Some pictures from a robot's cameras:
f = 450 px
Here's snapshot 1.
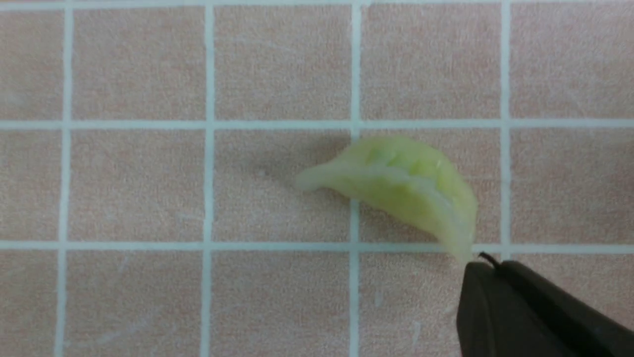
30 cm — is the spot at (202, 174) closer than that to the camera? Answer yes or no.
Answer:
Yes.
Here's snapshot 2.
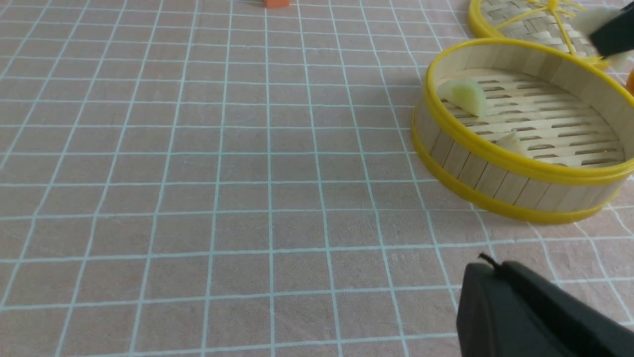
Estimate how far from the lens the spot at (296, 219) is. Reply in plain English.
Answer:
About 39.8 cm from the camera.
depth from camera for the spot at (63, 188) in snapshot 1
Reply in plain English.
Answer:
15.2 cm, roughly.
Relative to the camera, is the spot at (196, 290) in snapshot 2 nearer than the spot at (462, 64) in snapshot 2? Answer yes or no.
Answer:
Yes.
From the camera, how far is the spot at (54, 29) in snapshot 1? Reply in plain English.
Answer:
15.5 cm.
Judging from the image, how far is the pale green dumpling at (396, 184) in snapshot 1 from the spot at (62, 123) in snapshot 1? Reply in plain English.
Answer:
Somewhere around 11.4 cm.
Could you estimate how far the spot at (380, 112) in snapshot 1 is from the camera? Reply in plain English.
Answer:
It's about 14.9 cm away.
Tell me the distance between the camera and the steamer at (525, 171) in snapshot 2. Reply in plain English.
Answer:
I'd say 38.5 cm.
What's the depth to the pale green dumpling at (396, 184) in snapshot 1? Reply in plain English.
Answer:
I'd say 12.7 cm.
